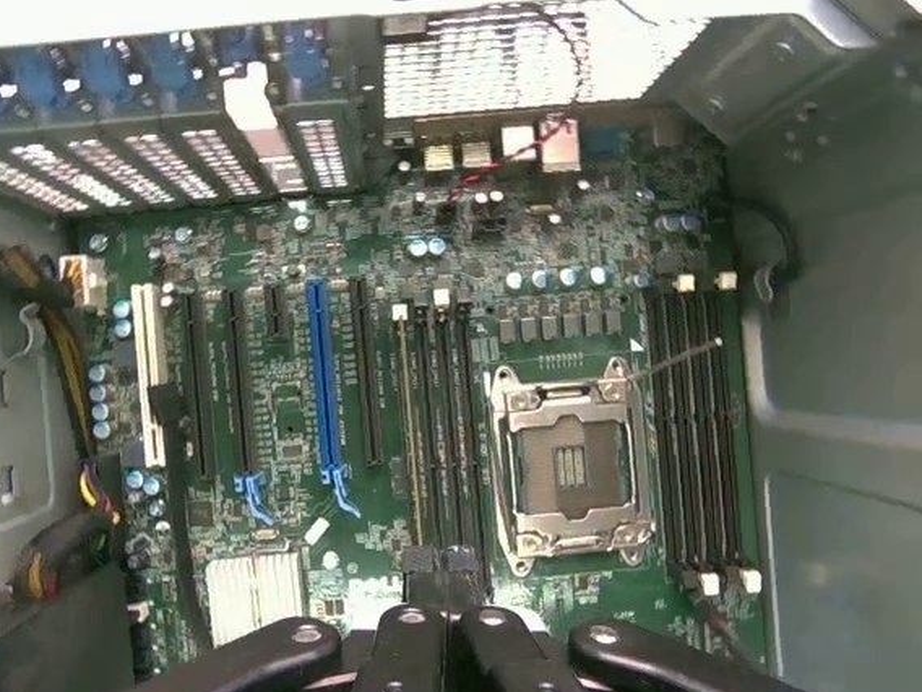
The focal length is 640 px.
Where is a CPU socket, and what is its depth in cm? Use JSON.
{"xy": [570, 460], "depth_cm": 31.1}
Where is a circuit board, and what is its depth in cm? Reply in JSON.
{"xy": [549, 262], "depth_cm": 31.4}
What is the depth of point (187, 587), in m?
0.31
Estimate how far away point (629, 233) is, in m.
0.32
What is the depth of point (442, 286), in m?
0.31
